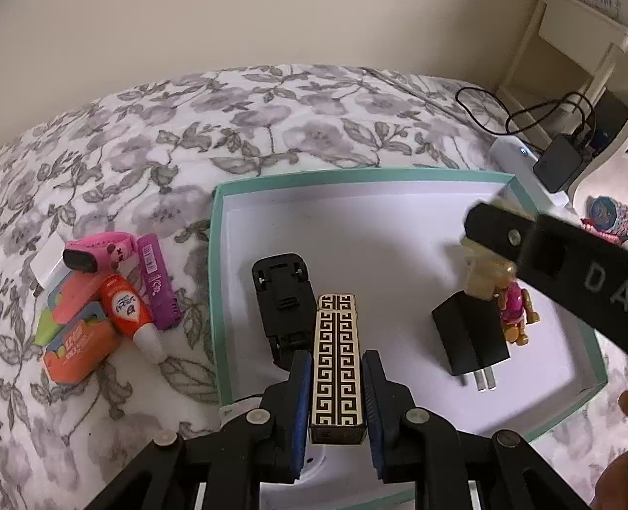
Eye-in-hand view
**Question:** Is the black-and-cream patterned lighter seen at x=337, y=363 or the shallow teal-rimmed white box seen at x=216, y=260 the nearer one?
**Answer:** the black-and-cream patterned lighter

**Question:** how much deeper in the frame is the spot at pixel x=129, y=75 than the spot at pixel x=128, y=149
Give it in cm.
**Answer:** around 8cm

**Question:** What's the depth of the black phone stand seen at x=283, y=306 in this frame (cm)?
**Answer:** around 18cm

**Question:** Identify the one closer to the camera: the spot at pixel x=337, y=240 or the black plug adapter seen at x=470, y=341.
**Answer:** the black plug adapter seen at x=470, y=341

**Question:** Tell me: the spot at pixel x=198, y=318 or the spot at pixel x=325, y=60, which is nearer the camera?
**Answer:** the spot at pixel x=198, y=318

**Question:** I need to know which is nearer the camera, the spot at pixel x=296, y=348 or the spot at pixel x=155, y=119.
**Answer:** the spot at pixel x=296, y=348

